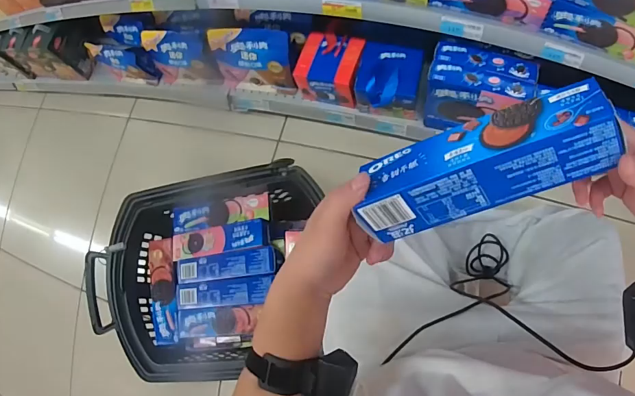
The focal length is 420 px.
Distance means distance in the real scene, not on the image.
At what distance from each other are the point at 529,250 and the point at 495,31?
0.419 m

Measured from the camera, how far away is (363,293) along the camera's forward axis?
0.587m

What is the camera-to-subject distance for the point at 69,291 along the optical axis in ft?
4.538

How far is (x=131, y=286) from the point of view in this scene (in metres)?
0.860

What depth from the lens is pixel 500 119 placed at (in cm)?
29.1

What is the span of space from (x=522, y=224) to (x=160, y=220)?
2.566 ft

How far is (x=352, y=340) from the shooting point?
0.547 m

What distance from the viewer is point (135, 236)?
2.844ft

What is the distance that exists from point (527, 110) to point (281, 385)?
1.043 feet

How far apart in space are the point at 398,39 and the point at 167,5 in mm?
584

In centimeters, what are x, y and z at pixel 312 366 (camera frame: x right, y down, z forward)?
(-0.9, 15.3, 36.8)

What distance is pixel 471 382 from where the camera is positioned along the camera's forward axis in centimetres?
30.8

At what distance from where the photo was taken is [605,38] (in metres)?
0.612

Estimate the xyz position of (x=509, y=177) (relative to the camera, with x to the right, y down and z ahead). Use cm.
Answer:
(13.5, -1.7, 27.8)

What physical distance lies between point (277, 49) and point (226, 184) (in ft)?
1.303

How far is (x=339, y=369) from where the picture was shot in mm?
366

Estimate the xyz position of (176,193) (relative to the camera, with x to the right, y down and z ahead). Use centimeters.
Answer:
(-29.6, -1.4, 84.8)

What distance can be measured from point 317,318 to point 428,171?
6.59 inches
